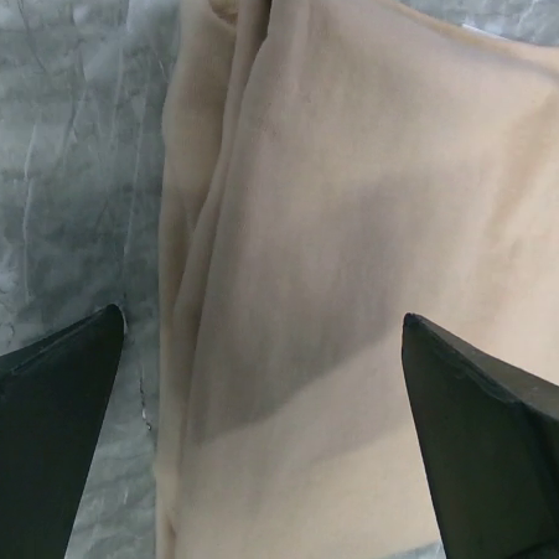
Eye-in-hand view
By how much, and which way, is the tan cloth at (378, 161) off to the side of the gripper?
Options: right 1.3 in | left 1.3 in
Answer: right 1.3 in
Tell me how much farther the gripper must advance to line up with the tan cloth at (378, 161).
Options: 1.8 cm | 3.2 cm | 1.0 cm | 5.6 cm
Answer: 3.2 cm
